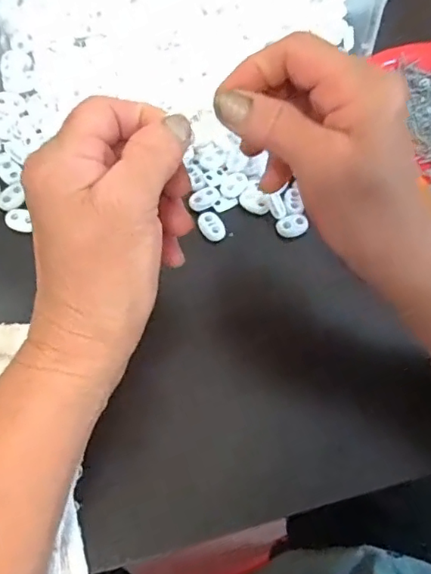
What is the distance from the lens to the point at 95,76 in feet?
1.281

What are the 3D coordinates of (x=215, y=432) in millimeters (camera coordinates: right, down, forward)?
(0, 116, 441)

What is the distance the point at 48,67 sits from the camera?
0.390 m

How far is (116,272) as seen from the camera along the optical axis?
0.218 metres

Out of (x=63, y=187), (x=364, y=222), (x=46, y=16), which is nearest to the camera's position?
(x=63, y=187)

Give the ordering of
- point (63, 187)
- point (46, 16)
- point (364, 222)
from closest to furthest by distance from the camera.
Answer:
point (63, 187), point (364, 222), point (46, 16)

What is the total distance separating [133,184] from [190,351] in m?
0.241

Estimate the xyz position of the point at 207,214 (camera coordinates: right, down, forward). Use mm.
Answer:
(-6, -50, 371)

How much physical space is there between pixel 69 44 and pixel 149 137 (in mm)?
212

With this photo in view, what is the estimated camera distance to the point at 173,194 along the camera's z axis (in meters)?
0.270

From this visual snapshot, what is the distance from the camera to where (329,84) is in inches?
9.13

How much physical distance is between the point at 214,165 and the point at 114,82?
0.096m

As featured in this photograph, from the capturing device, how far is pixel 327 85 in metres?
0.233

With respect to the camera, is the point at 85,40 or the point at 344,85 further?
the point at 85,40

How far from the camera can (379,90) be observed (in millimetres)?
224

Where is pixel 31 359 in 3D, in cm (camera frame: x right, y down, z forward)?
(-7.7, 3.0, 22.6)

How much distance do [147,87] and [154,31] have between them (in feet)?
0.150

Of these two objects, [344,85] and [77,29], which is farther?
[77,29]

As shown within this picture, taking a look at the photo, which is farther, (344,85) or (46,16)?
(46,16)

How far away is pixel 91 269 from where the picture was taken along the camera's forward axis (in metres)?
0.216

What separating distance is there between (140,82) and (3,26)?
0.354ft

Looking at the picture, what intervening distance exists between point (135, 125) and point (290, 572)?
0.360m

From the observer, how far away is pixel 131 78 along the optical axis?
39.1 cm
